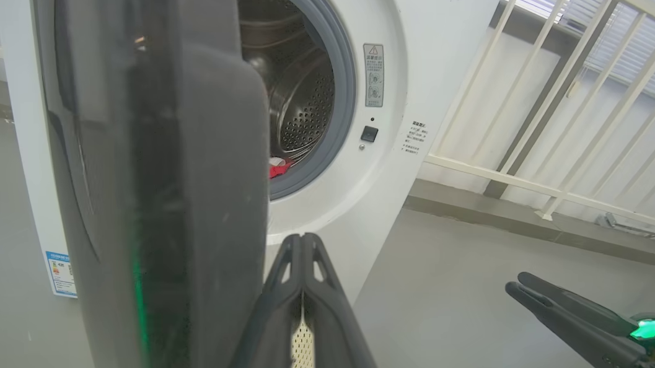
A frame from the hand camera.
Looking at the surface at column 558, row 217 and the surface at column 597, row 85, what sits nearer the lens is the surface at column 597, row 85.
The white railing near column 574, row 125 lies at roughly 4.6 feet from the camera.
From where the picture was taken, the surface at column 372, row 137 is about 1.5 feet away.
